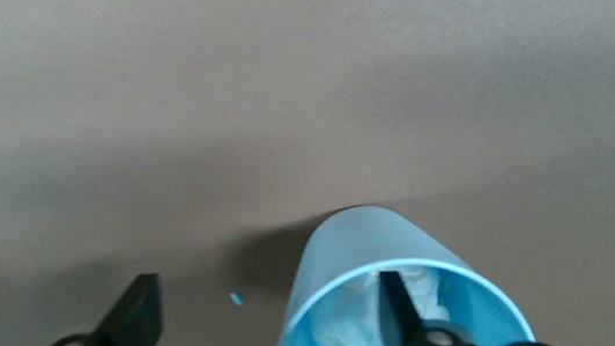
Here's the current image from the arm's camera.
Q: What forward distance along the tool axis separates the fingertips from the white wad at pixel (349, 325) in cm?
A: Estimated 0.7 centimetres.
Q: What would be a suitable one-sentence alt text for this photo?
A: A light blue cup-like container with crumpled white material inside sits on a plain greyish-brown surface, with dark gripper parts at the bottom edge.
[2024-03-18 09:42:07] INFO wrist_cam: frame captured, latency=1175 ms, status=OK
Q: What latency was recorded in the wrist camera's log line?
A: 1175 ms
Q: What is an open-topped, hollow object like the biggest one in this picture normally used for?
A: It is normally used for holding things.
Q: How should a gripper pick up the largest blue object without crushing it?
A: Grip its rim or sides gently.
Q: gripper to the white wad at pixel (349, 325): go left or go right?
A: Right!
